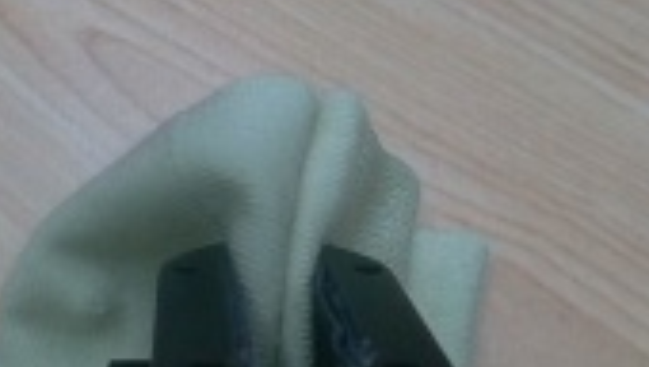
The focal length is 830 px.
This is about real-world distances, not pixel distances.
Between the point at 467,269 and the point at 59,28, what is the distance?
82 millimetres

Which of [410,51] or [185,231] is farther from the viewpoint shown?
[410,51]

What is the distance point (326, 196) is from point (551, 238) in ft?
0.160

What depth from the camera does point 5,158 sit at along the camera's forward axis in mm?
129

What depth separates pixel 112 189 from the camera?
3.90 inches

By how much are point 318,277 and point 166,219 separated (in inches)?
0.78

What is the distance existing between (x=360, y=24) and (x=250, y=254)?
72mm

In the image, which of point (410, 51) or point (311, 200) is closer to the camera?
point (311, 200)

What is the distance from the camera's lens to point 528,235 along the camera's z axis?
137 millimetres

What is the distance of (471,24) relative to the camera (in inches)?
6.39

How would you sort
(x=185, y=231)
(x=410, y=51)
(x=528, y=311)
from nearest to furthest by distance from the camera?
(x=185, y=231), (x=528, y=311), (x=410, y=51)

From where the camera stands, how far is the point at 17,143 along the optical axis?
13.1 centimetres

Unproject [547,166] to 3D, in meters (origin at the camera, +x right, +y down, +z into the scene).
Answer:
(0.036, -0.002, 0.146)

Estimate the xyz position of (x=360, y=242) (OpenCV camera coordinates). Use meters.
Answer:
(0.004, 0.008, 0.110)

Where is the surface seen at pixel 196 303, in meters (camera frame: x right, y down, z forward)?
(-0.013, 0.012, 0.085)

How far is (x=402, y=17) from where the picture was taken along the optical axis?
161 millimetres

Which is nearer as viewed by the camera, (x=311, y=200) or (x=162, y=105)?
(x=311, y=200)

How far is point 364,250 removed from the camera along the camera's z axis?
0.359 ft

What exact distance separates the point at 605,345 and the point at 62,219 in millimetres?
81

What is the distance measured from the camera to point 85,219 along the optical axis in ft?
0.322

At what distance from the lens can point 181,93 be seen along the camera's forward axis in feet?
0.468

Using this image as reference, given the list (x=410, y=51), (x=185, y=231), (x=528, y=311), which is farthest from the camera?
(x=410, y=51)
